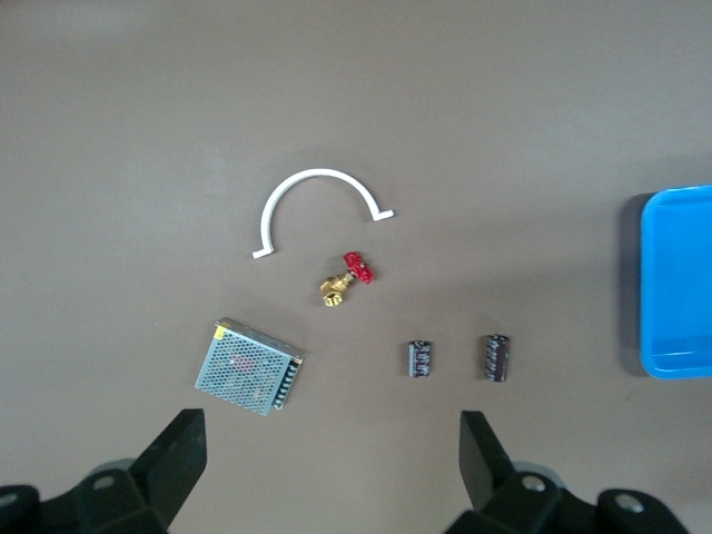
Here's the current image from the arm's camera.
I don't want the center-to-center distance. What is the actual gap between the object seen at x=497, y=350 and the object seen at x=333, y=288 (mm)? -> 185
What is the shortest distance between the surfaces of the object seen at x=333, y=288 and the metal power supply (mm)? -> 80
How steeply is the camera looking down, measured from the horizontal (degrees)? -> 82
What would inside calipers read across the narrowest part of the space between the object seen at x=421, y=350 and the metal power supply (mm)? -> 152
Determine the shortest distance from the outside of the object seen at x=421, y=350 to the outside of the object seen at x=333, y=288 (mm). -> 108
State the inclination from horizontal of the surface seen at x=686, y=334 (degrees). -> 0
